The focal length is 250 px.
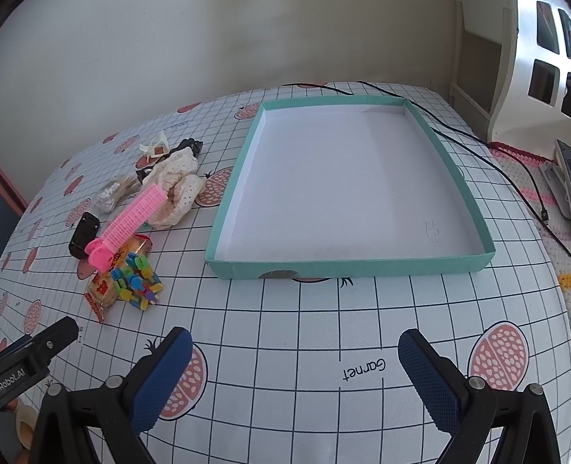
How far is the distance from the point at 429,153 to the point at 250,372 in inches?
11.98

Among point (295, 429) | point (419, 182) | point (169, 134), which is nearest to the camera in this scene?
point (295, 429)

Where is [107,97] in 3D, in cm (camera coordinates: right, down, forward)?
(-55.5, -43.8, 54.5)

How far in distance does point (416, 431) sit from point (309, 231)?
182 mm

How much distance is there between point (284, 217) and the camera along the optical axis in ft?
0.760

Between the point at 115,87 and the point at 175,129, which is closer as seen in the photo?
the point at 175,129

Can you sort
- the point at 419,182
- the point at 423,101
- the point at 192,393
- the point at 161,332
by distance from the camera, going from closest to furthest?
the point at 192,393, the point at 161,332, the point at 419,182, the point at 423,101

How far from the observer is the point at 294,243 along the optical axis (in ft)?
0.692

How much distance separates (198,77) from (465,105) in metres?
0.647

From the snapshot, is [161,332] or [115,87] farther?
[115,87]

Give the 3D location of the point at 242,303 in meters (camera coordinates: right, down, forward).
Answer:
(-0.034, 0.055, 0.187)

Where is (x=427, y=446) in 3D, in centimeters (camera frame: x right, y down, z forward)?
(9.2, 13.6, 9.4)

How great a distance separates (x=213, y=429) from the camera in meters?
0.126

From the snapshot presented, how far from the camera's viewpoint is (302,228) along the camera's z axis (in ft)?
0.720

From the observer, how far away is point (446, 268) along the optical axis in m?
0.162

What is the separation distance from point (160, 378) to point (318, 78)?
2.092 ft

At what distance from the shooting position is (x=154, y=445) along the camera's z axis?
11.8 cm

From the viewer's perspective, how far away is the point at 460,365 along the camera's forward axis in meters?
0.124

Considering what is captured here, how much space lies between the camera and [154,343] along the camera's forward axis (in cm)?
17.5

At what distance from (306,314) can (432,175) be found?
0.670 feet

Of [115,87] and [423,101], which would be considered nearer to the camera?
[423,101]

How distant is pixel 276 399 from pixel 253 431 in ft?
0.095

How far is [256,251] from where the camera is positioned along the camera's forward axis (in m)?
0.214
